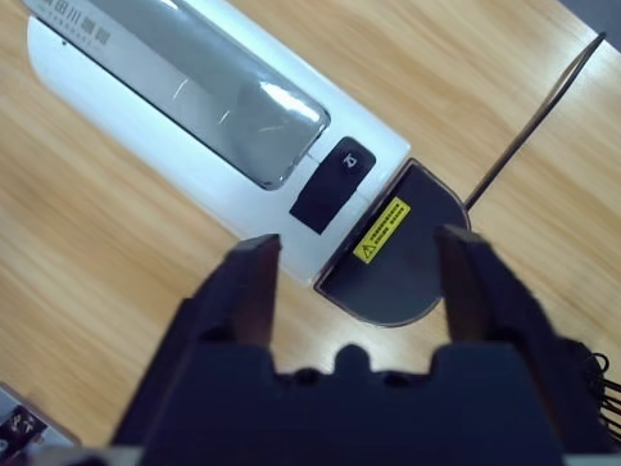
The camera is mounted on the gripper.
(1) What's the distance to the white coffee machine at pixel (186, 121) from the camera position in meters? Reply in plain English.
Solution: Roughly 0.193 m.
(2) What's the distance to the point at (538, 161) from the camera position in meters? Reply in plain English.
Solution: Roughly 0.403 m.
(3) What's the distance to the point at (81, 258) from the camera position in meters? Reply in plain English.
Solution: Roughly 0.409 m.
